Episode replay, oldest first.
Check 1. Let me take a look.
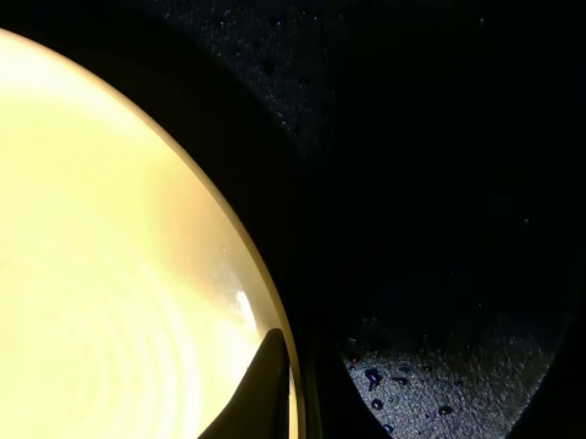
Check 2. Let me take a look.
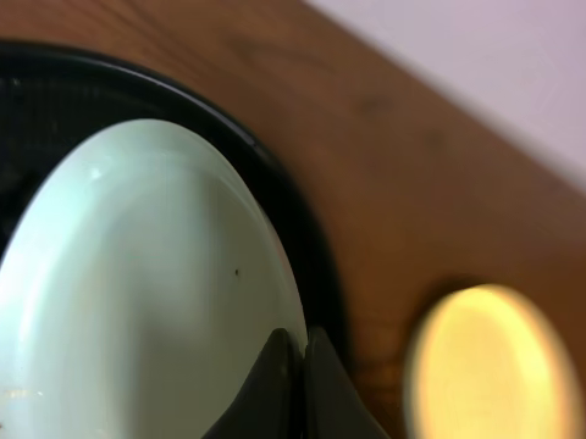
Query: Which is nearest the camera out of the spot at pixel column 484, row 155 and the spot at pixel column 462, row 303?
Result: The spot at pixel column 462, row 303
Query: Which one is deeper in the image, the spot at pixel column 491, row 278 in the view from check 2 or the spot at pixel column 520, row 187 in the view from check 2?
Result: The spot at pixel column 520, row 187 in the view from check 2
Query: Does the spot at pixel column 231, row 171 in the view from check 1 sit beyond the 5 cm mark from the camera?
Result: Yes
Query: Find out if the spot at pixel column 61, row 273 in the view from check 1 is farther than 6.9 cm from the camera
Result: Yes
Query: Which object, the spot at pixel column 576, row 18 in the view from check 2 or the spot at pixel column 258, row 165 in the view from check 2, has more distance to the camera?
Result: The spot at pixel column 576, row 18 in the view from check 2
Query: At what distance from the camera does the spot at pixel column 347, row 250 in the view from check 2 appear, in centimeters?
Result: 32 cm
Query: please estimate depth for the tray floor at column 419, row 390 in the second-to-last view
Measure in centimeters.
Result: 10 cm
